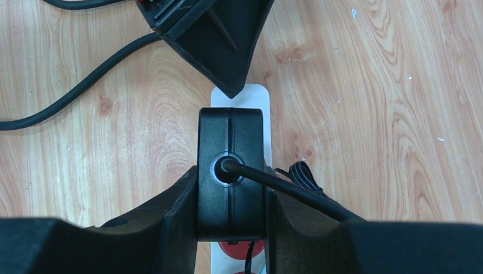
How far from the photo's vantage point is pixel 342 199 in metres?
0.232

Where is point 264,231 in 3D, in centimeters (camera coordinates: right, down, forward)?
(1.0, 4.1, 11.6)

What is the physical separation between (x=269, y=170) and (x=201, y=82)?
130 millimetres

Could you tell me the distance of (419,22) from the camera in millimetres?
270

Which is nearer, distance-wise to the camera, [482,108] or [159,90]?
[159,90]

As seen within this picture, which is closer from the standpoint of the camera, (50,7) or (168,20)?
(168,20)

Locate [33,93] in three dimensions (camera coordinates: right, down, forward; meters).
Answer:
(-0.171, -0.036, 0.222)

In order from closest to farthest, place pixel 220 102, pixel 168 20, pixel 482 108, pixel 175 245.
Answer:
pixel 175 245 < pixel 168 20 < pixel 220 102 < pixel 482 108

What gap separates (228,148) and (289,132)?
0.406ft

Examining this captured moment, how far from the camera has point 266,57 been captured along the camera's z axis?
247mm

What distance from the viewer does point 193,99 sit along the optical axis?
0.234 meters

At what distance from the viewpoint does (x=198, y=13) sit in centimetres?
11.7

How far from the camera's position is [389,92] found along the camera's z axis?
0.831 feet

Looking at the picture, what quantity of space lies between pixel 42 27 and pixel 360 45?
288 millimetres

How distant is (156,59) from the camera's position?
237mm

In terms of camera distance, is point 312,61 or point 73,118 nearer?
point 73,118

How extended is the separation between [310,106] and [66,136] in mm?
208

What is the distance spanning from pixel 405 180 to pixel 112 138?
25.7cm

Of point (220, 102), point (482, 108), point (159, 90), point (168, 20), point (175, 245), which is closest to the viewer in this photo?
point (175, 245)

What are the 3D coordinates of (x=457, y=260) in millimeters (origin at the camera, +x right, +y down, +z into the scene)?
(25, 14, 31)

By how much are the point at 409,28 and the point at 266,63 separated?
15.2 cm

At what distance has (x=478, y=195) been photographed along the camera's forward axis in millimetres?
245

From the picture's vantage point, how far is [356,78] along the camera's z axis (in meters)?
0.253
